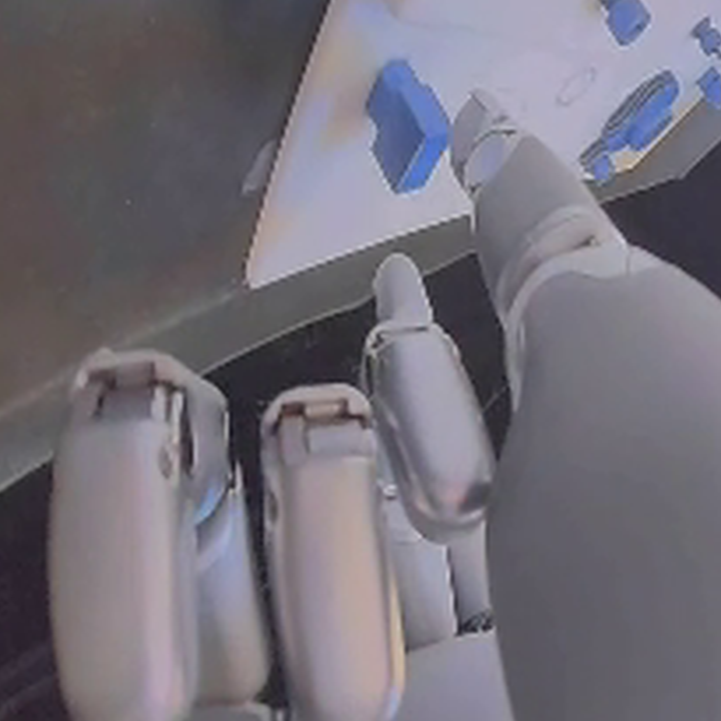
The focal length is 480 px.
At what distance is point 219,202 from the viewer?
15.3cm

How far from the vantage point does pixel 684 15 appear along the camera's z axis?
17.7 centimetres

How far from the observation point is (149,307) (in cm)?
17.5

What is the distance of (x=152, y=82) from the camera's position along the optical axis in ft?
0.34

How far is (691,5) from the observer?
0.17 metres

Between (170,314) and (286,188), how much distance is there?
0.07 metres

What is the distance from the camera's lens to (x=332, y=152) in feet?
0.51

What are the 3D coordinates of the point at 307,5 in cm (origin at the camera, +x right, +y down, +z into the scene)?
(-1.7, -6.9, 10.8)

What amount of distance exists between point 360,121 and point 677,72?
0.806 ft

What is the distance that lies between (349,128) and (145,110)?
0.07 m

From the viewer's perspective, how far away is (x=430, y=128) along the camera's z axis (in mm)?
123

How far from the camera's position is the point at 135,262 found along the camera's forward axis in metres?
0.15

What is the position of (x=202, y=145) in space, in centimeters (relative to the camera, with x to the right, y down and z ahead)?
(-4.6, -4.6, 12.9)

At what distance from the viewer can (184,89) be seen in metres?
0.11

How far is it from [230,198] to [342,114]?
0.04 m

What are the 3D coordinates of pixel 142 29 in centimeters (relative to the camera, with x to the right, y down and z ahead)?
(-5.0, -5.3, 9.1)
